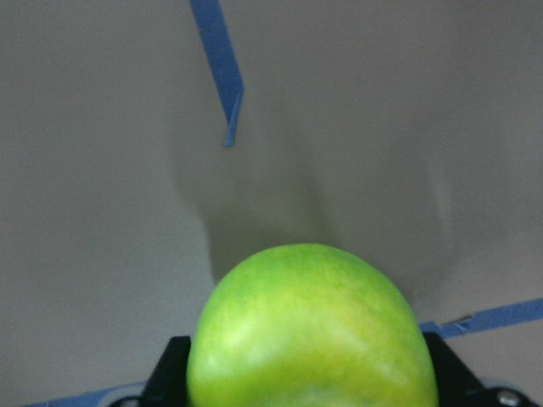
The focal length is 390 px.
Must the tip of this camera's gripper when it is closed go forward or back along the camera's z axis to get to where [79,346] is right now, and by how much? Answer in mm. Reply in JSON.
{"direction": "forward", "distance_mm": 20}

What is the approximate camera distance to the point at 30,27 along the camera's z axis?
0.140 metres

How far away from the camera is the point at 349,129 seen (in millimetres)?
143

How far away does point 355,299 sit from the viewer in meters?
0.124

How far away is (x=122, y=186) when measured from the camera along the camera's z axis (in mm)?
155

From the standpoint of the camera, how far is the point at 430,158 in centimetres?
14.4

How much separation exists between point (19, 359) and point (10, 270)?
4.7cm

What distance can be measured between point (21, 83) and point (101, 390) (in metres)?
0.141

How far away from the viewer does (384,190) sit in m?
0.149

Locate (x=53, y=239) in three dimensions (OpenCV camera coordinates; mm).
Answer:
(-93, 16, 164)

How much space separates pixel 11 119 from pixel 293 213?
115 mm

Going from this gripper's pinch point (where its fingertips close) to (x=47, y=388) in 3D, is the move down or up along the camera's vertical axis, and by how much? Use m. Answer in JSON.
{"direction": "down", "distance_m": 0.031}

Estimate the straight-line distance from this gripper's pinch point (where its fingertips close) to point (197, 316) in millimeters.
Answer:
48

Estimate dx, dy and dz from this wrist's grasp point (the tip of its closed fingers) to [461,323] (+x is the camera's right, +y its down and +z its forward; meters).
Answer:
(0.066, -0.009, 0.004)

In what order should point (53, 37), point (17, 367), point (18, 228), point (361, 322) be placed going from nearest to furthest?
point (361, 322) → point (53, 37) → point (18, 228) → point (17, 367)

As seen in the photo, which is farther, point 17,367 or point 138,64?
point 17,367

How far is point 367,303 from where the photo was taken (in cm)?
12.4

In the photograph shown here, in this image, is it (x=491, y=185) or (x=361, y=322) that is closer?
(x=361, y=322)

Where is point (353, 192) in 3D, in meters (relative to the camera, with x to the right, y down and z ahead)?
(0.029, -0.003, 0.150)

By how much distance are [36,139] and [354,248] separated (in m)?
0.132

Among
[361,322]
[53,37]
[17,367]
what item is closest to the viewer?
[361,322]

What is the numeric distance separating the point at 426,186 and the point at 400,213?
0.53 inches

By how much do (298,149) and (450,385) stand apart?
0.301 ft

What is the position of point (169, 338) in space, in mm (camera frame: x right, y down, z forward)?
(-48, 62, 175)

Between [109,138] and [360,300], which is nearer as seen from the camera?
[360,300]

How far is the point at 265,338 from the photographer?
0.118 meters

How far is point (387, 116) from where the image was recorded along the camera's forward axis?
14.1 cm
